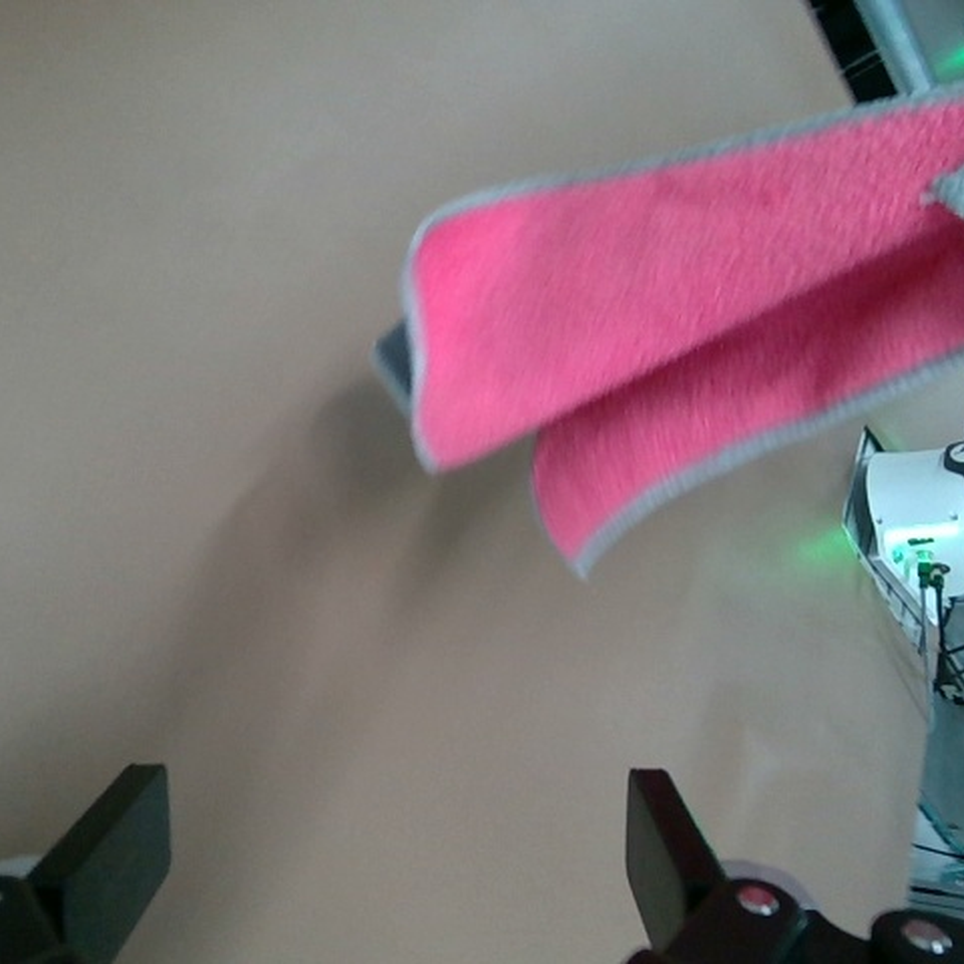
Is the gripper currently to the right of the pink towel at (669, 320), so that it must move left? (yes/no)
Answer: no
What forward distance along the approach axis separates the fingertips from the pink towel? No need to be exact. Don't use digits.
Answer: one hundred eight millimetres
